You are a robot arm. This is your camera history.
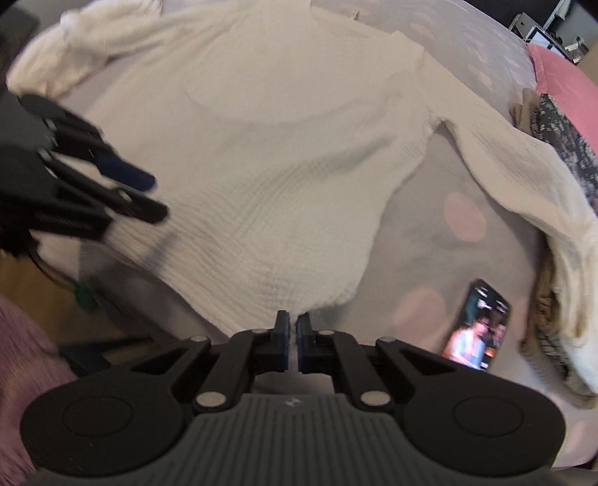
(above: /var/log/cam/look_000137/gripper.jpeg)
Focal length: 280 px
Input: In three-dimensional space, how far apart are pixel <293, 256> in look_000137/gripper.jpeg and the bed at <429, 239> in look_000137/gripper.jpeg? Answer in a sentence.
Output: The segment joining pixel <293, 256> in look_000137/gripper.jpeg and the bed at <429, 239> in look_000137/gripper.jpeg has a length of 18.1 cm.
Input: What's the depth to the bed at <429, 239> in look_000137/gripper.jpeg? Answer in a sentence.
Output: Relative to the camera, the bed at <429, 239> in look_000137/gripper.jpeg sits at a depth of 29.4 cm.
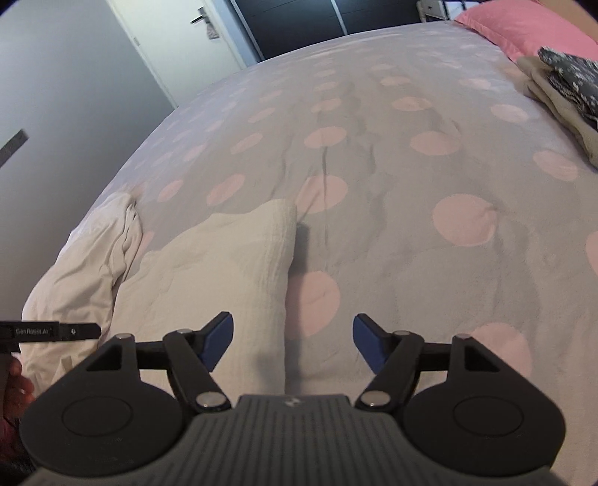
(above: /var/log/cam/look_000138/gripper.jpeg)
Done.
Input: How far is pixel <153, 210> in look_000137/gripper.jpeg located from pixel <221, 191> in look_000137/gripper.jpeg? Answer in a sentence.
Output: The distance from pixel <153, 210> in look_000137/gripper.jpeg to pixel <221, 191> in look_000137/gripper.jpeg is 5.7 cm.
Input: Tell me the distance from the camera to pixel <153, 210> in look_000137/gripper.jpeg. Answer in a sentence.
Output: The distance between the lens and pixel <153, 210> in look_000137/gripper.jpeg is 18.3 cm.
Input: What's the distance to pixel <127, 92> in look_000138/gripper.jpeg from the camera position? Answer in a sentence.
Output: Measured from the camera, pixel <127, 92> in look_000138/gripper.jpeg is 180.6 cm away.
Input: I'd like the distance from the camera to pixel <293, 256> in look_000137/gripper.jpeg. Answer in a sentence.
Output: Pixel <293, 256> in look_000137/gripper.jpeg sits 20.2 cm from the camera.
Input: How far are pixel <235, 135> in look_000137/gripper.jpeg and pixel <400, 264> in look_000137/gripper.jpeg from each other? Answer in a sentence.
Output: Pixel <235, 135> in look_000137/gripper.jpeg and pixel <400, 264> in look_000137/gripper.jpeg are 23.1 cm apart.
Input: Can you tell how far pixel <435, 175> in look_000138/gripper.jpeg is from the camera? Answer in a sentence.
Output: The depth at pixel <435, 175> in look_000138/gripper.jpeg is 28.9 cm.
